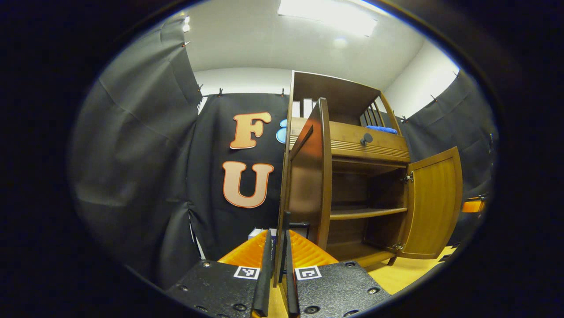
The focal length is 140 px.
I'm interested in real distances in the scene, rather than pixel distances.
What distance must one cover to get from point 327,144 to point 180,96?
948 mm

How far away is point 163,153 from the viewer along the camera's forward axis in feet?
1.711

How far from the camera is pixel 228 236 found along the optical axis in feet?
2.527

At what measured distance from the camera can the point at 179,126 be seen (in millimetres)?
672

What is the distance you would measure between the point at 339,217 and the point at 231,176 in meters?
0.675

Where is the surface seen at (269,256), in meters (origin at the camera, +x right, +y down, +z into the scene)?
(-0.009, 0.080, 0.082)

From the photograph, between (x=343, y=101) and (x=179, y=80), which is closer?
(x=179, y=80)

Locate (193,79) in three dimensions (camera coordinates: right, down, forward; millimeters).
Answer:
(-626, -669, 699)

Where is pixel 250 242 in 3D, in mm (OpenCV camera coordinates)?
(-25, 76, 97)

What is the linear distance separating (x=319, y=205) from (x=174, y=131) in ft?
2.744

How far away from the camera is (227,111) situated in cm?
98.7

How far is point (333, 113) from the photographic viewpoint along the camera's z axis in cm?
95.0

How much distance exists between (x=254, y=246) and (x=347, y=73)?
264.4 cm

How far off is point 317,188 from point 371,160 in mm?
416

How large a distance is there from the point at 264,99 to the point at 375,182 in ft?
3.498

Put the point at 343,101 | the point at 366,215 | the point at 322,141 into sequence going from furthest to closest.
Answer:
the point at 343,101
the point at 366,215
the point at 322,141

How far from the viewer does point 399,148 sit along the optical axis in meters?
0.452

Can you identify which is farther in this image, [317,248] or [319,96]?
[319,96]

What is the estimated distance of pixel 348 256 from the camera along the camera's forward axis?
0.494 meters

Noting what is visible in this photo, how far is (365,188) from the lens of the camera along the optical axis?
2.637 feet

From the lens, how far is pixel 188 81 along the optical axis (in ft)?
2.134

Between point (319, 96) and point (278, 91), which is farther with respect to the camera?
point (278, 91)

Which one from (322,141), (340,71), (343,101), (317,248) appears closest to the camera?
(317,248)
